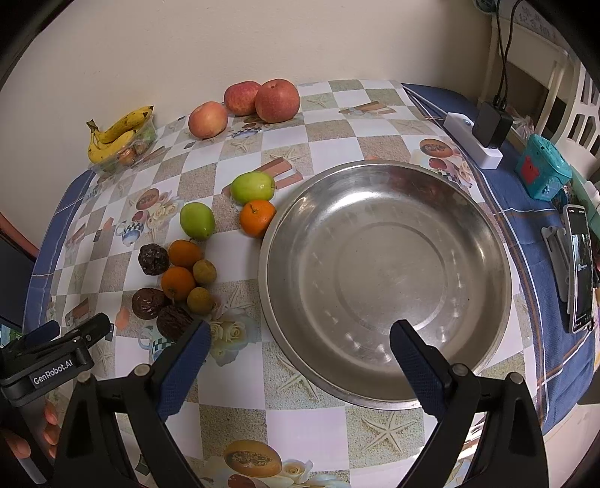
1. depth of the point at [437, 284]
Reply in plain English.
Looks like 0.19 meters.
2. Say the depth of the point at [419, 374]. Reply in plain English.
Close to 0.07 meters.
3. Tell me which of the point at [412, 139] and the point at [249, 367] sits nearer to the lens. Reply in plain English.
The point at [249, 367], I think.
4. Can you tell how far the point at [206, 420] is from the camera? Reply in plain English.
That's 0.16 meters.
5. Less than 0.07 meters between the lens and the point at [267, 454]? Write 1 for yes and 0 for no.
0
